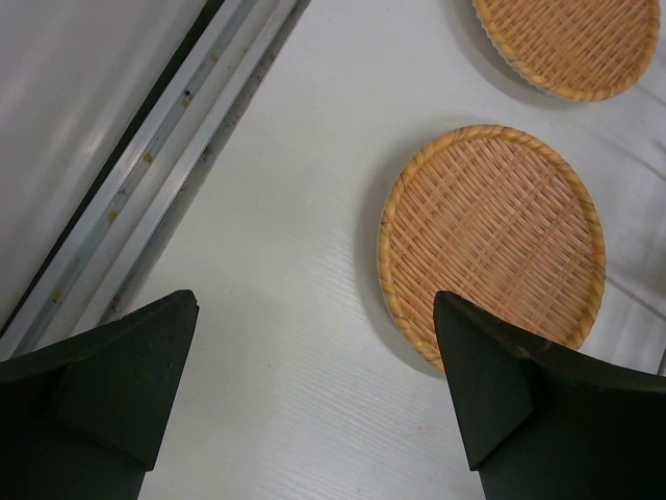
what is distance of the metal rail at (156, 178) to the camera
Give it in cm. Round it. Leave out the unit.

27

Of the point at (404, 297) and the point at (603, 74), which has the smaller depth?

point at (404, 297)

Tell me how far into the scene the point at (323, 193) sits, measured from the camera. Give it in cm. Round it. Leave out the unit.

26

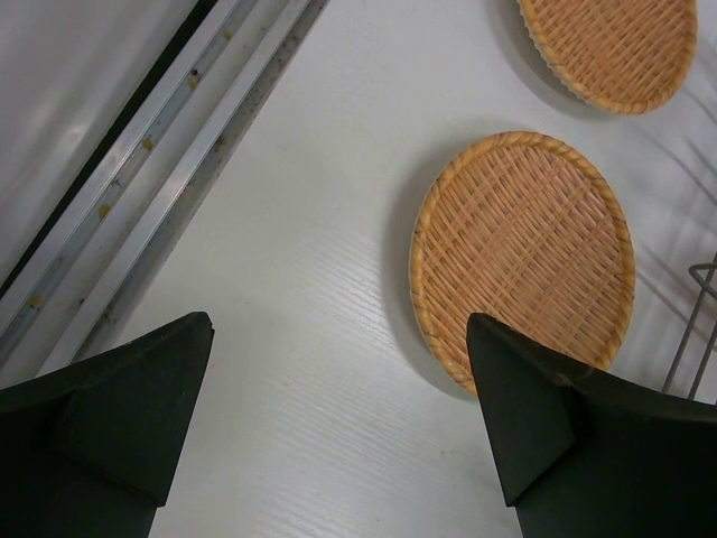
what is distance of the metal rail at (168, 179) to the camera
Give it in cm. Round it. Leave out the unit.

24

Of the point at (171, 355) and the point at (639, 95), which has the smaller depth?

point at (171, 355)

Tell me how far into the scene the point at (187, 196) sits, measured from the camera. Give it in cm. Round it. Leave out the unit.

24

